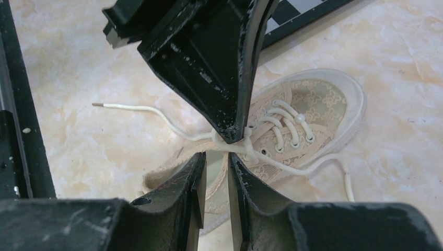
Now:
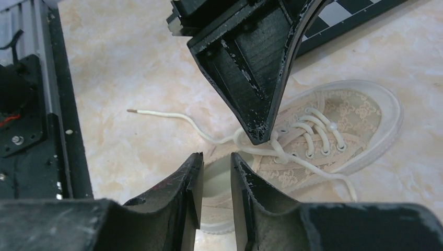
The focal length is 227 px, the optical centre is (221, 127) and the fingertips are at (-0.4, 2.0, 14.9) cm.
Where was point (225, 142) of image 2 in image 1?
[202, 139]
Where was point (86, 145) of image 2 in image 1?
[47, 144]
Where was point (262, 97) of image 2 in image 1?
[227, 97]
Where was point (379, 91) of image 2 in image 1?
[344, 80]
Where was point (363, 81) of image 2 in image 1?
[329, 70]
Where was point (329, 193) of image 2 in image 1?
[303, 183]
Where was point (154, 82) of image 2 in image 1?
[120, 74]
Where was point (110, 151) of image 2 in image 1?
[74, 149]
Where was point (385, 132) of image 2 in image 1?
[350, 120]
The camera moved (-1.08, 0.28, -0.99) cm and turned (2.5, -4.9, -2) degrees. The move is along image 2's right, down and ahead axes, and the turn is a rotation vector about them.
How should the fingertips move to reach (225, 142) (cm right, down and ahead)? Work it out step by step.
Same point in image 1: (202, 139)
Lens distortion: small
Without the rotation = (202, 139) rotated by (-2.5, 4.9, 2) degrees = (221, 149)
Disparity in y = 149 − 142 = 7 px, too small to triangulate
Depth by eye ≈ 21.9 cm
Right of the camera = (x − centre x) × depth ÷ focal length = (225 − 221) × 21.9 ÷ 227 = 0.4 cm
Down from the camera = (y − centre y) × depth ÷ focal length = (142 − 127) × 21.9 ÷ 227 = 1.4 cm
Offset = (right, down, depth) − fingertips = (0.4, 1.4, 21.9) − (-0.4, 2.0, 14.9) = (0.8, -0.6, 7.0) cm
Between the fingers? no
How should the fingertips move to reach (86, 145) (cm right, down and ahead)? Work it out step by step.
Same point in image 1: (47, 144)
Lens distortion: small, but the shift is too small to rely on once the turn is undone
Depth by eye ≈ 32.3 cm
Right of the camera ≈ -19.4 cm
Down from the camera ≈ 2.6 cm
Offset = (right, down, depth) − fingertips = (-19.4, 2.6, 32.3) − (-0.4, 2.0, 14.9) = (-19.0, 0.6, 17.4) cm
Between the fingers? no
